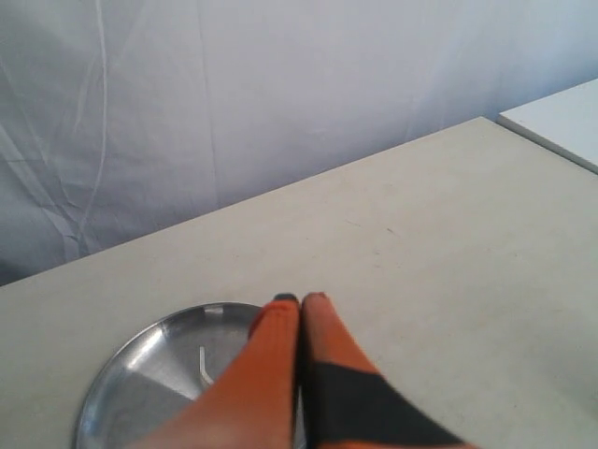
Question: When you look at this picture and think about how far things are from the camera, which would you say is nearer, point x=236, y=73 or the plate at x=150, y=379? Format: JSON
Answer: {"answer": "plate at x=150, y=379"}

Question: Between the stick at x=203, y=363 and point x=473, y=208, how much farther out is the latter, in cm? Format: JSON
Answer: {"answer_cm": 23.7}

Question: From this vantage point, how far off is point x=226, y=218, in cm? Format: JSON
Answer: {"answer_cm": 74.3}

